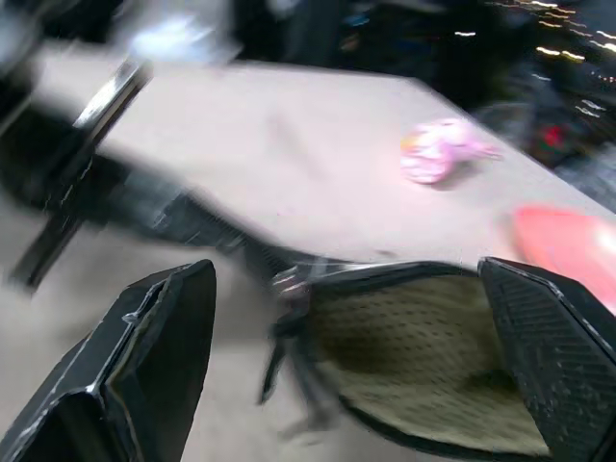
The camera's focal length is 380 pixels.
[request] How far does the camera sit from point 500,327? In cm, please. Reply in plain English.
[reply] The camera is 9.2 centimetres from point 500,327.
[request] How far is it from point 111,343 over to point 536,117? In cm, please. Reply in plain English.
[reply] Around 108.8 centimetres.
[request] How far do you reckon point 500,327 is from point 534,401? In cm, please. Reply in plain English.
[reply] That's roughly 1.9 centimetres.
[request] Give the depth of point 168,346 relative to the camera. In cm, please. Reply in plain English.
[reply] 6.8 centimetres, roughly.
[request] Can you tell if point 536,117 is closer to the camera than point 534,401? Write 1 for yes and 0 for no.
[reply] 0
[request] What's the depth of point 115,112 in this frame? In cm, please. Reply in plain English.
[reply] I'd estimate 16.6 centimetres.
